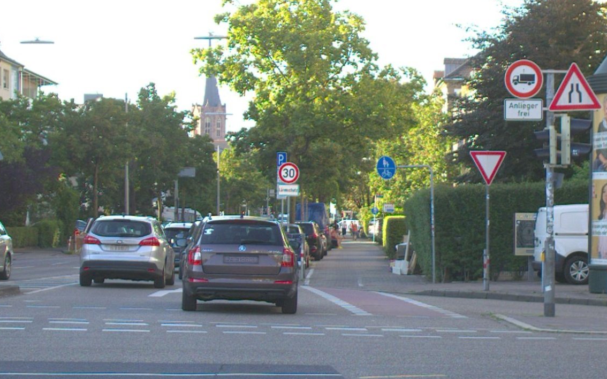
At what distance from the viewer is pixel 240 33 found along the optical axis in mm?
66714

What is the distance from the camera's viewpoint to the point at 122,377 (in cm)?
1519

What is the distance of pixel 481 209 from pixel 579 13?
41.3ft

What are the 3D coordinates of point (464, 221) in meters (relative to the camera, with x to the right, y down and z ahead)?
(4.01, 0.80, 45.59)

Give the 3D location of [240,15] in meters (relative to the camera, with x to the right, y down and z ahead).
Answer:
(-2.23, -6.13, 65.16)

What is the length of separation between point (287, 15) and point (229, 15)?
84.7 inches

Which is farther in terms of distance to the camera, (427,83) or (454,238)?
(427,83)

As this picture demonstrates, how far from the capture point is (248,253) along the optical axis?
26.4 meters

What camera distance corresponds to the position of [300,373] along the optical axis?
16.0m

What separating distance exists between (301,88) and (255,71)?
119 inches

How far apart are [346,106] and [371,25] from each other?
3072mm

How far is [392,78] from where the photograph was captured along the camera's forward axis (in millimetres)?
66927

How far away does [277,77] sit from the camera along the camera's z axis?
7080cm

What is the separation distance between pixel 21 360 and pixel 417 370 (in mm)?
3641

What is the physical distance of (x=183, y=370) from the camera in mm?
16092

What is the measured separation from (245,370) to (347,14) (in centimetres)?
5203

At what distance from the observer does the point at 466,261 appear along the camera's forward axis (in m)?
45.7

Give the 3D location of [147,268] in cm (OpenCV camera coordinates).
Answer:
(-314, 159, 3687)

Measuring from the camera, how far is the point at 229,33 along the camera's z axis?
66728mm
